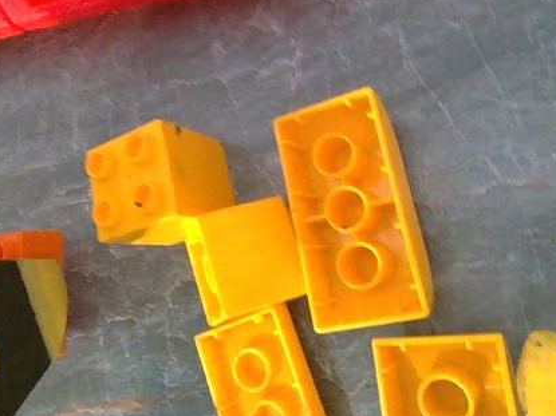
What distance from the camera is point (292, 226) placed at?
0.545 feet

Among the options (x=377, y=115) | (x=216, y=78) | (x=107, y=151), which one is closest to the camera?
(x=377, y=115)

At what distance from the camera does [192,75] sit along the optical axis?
7.97 inches

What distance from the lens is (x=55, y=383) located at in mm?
221

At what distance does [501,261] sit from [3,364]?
0.481 feet

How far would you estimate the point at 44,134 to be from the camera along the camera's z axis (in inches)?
9.32

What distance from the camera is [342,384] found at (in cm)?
16.8

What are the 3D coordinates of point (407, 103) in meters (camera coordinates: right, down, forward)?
(0.041, -0.033, 0.165)

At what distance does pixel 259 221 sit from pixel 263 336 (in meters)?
0.04

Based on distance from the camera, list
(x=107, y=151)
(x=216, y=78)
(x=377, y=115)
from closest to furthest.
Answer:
(x=377, y=115) → (x=107, y=151) → (x=216, y=78)

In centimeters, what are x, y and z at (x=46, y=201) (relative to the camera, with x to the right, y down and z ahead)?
(-10.5, -0.3, 23.2)

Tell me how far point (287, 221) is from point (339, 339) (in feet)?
0.13

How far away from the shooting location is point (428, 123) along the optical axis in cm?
16.2

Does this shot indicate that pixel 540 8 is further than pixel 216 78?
No

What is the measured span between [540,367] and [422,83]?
0.320 feet

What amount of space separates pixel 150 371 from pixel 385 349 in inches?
3.91

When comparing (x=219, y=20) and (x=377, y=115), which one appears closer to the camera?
(x=377, y=115)

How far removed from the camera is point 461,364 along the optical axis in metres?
0.14

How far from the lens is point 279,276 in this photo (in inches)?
6.31

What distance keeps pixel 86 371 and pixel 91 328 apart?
17 mm

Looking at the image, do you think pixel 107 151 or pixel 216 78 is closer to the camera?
pixel 107 151

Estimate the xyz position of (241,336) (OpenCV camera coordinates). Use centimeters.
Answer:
(-1.2, 4.1, 17.3)

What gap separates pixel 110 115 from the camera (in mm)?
220
